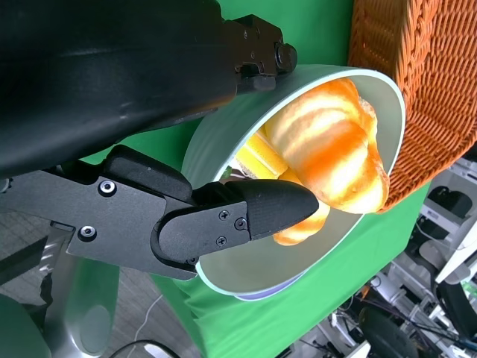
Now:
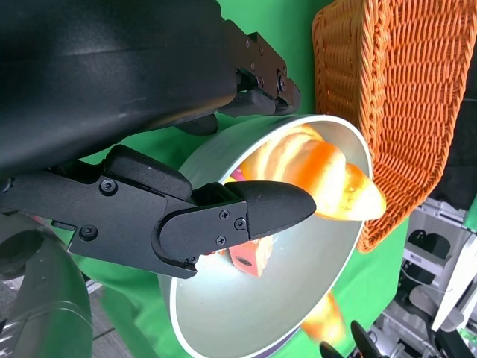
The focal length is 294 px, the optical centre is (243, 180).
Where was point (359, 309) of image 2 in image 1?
[367, 258]
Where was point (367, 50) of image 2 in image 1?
[413, 4]
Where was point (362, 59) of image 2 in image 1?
[407, 13]
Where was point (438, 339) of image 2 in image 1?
[440, 290]
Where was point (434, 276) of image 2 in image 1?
[447, 233]
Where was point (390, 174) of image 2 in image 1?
[420, 135]
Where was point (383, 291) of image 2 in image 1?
[393, 244]
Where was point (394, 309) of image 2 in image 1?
[402, 259]
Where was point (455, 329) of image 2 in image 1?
[458, 282]
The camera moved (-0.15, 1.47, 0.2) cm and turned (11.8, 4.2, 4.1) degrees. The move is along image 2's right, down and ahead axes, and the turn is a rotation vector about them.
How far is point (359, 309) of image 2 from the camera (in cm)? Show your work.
In image 1: (367, 258)
Lens distortion: small
Corrected for the turn = (367, 258) rotated by (-11.8, -4.2, -4.1) degrees = (358, 315)
Shift in y = 315 − 309 = 6 px, too small to triangulate
Estimated depth ≈ 64.8 cm
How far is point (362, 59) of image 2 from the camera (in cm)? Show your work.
In image 1: (407, 13)
Lens distortion: small
Corrected for the turn = (407, 13) rotated by (-11.8, -4.2, -4.1) degrees = (358, 81)
Shift in y = 81 − 59 = 22 px
Pixels from centre = 81 − 180 = -99 px
Depth = (focal length × move down − pixels from centre × move ahead) ÷ shift = (294 × 1.47 − (-99) × 0.2) ÷ 22 = (432.18 − (-19.8)) ÷ 22 = 451.98 ÷ 22 = 20.5 cm
